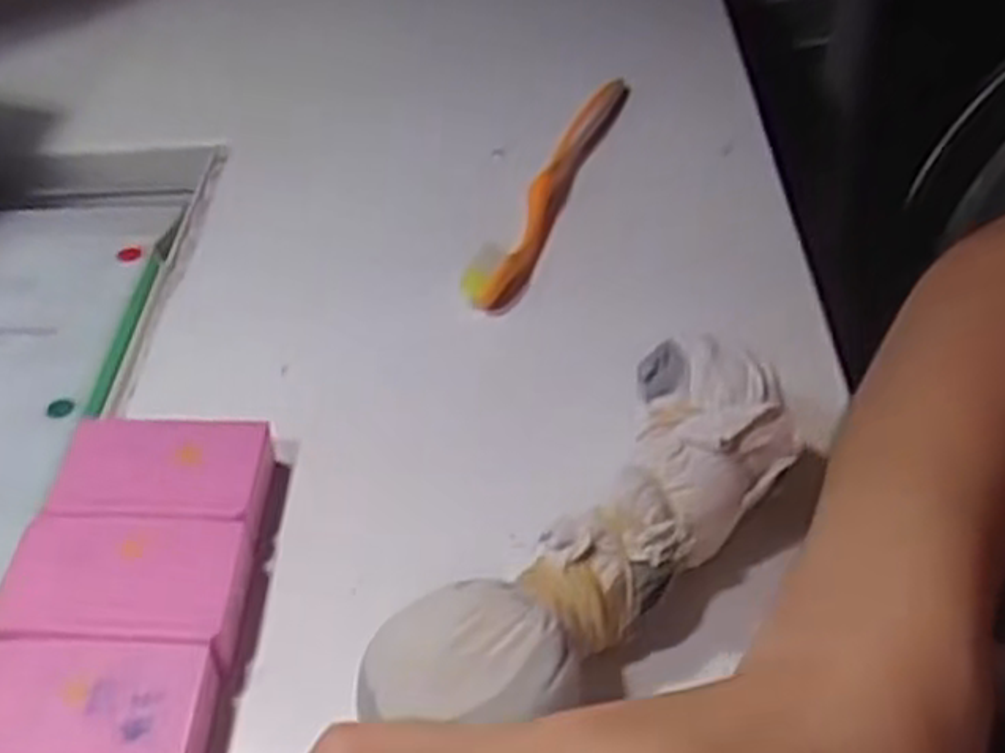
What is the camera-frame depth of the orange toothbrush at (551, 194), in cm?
49.1
